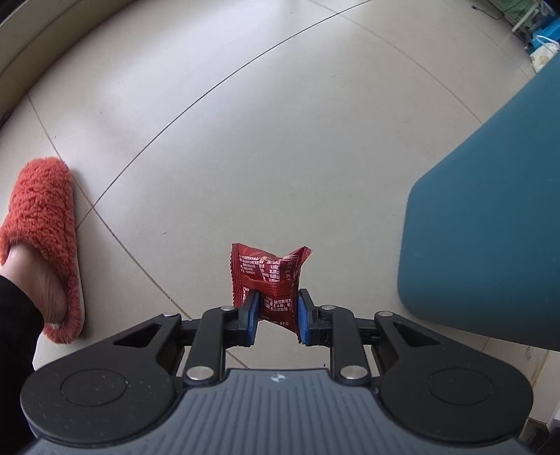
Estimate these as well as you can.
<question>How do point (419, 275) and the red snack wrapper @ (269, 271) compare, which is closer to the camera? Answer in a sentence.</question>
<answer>The red snack wrapper @ (269, 271) sits closer.</answer>
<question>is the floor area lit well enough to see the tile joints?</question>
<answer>Yes, the light is soft but the tile lines show up clearly.</answer>
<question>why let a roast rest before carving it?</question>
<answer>Resting lets the juices settle back into the meat so fewer run out when you cut it.</answer>
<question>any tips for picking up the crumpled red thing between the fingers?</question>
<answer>Pinch it gently, it looks light and flimsy.</answer>
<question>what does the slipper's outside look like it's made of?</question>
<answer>Fluffy, fleece-like fabric</answer>
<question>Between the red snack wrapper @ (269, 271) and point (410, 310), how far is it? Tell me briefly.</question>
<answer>Around 0.240 m, point to point.</answer>
